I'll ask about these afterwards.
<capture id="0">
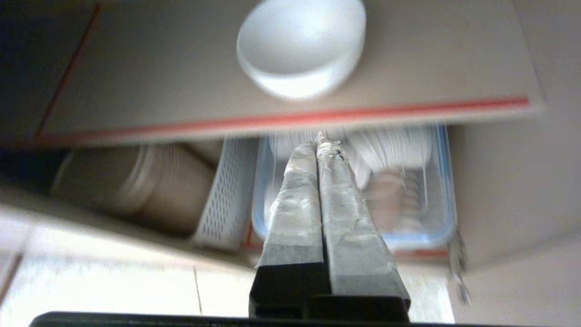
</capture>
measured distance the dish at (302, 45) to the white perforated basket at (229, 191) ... 38.9 centimetres
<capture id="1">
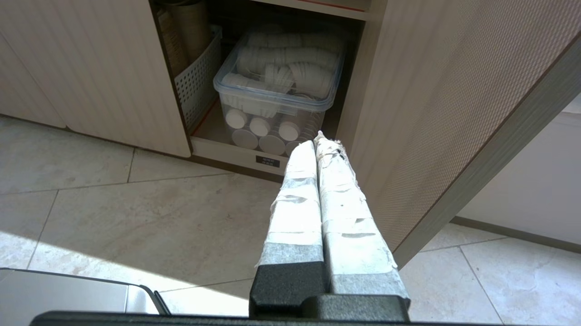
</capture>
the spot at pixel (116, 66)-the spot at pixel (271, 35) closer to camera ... the spot at pixel (116, 66)
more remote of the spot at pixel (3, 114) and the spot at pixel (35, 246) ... the spot at pixel (3, 114)
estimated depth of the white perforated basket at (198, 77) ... 87.6 centimetres
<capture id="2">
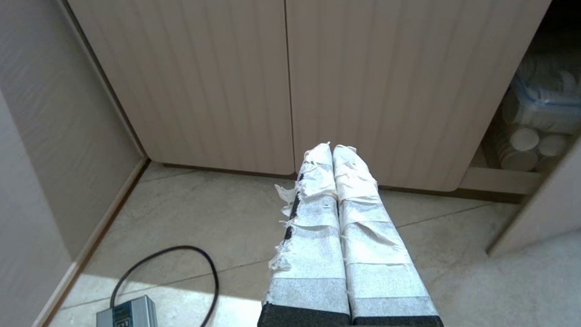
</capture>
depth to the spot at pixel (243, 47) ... 70.7 centimetres
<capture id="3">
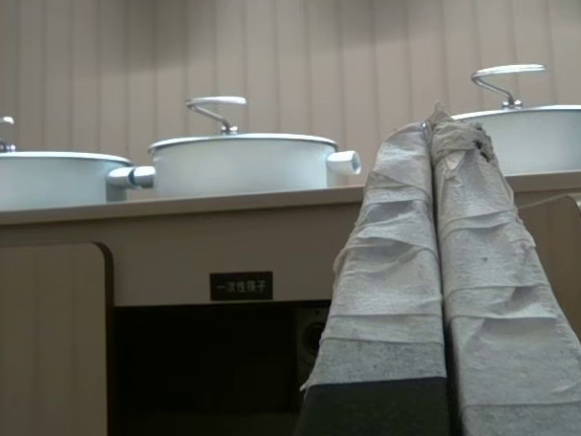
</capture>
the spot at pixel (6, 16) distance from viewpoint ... 159.5 centimetres
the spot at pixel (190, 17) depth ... 143.6 centimetres
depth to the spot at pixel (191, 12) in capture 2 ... 67.2 centimetres
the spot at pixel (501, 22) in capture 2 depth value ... 57.9 centimetres
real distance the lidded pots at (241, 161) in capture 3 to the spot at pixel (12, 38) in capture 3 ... 91.9 centimetres
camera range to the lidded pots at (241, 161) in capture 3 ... 99.0 centimetres
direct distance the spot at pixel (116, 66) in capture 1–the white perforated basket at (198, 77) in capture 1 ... 23.5 centimetres
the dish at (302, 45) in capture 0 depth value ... 32.5 centimetres
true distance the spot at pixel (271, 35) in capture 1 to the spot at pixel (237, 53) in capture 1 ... 14.8 centimetres
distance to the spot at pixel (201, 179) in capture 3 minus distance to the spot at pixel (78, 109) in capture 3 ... -51.9 centimetres
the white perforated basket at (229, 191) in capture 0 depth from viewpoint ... 63.2 centimetres
